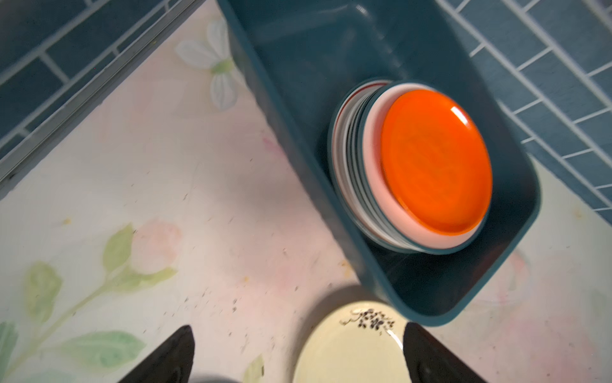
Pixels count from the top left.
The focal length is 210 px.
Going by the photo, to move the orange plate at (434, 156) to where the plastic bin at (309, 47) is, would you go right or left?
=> left
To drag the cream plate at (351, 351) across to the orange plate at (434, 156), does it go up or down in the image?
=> up
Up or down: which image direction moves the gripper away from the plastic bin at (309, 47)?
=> down
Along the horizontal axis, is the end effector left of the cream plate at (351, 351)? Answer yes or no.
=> yes
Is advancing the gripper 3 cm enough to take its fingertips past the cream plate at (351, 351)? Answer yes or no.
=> no
